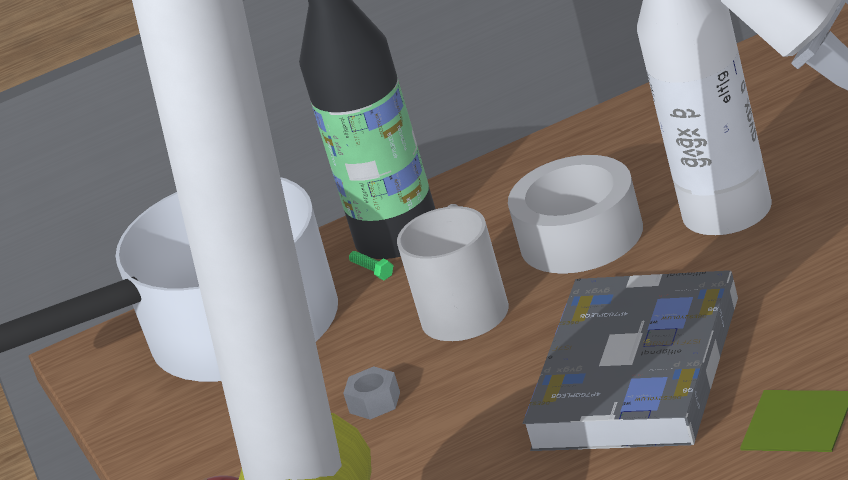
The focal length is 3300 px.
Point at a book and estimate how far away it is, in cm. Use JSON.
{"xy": [632, 362], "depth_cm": 256.1}
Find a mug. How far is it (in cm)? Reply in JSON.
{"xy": [453, 273], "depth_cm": 265.9}
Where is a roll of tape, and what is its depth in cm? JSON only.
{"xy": [575, 214], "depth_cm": 272.1}
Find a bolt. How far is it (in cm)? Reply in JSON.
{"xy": [372, 264], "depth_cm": 280.3}
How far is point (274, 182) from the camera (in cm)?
219.5
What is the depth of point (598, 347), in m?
2.589
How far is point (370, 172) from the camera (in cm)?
277.8
